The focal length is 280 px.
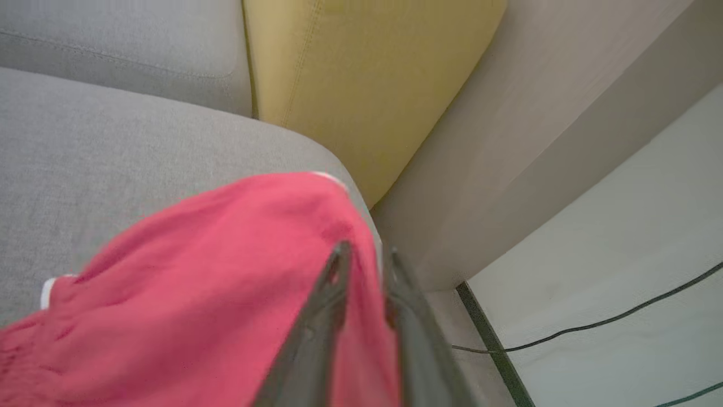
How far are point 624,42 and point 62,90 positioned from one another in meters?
0.575

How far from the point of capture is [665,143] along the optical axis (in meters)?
0.428

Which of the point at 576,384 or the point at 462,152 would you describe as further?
the point at 576,384

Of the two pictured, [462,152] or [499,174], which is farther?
[462,152]

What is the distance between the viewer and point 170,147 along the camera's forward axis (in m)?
0.246

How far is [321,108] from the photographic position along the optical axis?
0.438m

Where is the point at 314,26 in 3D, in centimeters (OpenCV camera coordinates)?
(-6.4, -26.8, 36.8)

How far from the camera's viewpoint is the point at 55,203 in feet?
0.547

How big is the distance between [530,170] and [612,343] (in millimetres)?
376

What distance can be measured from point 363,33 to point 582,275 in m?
0.577

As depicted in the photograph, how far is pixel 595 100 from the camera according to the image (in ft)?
1.071

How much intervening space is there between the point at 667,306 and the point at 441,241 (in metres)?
0.375

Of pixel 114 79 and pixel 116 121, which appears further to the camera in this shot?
pixel 114 79

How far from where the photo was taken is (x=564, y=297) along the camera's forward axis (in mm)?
559

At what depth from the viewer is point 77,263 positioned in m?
0.153

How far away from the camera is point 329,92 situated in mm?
420

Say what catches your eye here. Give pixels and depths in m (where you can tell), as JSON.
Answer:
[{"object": "yellow cushion", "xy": [362, 63], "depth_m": 0.397}, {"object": "dark cable", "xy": [592, 325]}, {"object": "garment", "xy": [198, 282]}]

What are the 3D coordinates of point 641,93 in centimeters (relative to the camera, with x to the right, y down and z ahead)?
(35.8, -17.0, 33.7)
